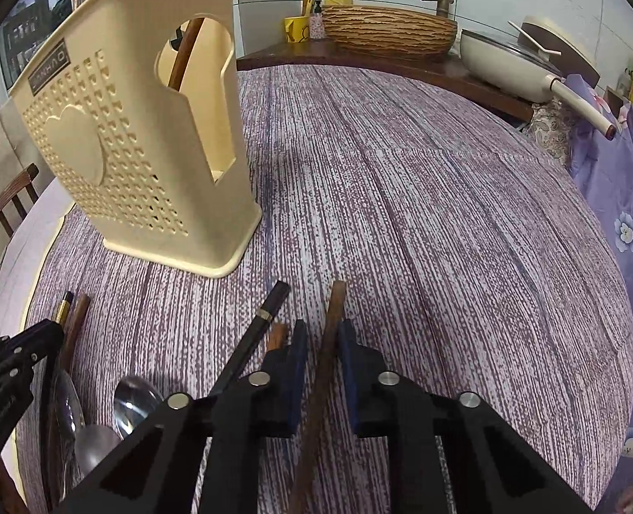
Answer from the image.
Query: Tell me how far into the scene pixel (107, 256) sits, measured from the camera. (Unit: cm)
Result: 16.4 centimetres
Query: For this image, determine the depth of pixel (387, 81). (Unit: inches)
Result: 14.6 inches
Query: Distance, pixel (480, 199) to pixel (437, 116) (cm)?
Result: 16.7 centimetres
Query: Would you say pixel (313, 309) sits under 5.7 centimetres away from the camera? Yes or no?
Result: no
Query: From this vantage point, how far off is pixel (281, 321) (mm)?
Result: 134 millimetres
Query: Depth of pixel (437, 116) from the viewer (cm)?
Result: 28.6 centimetres
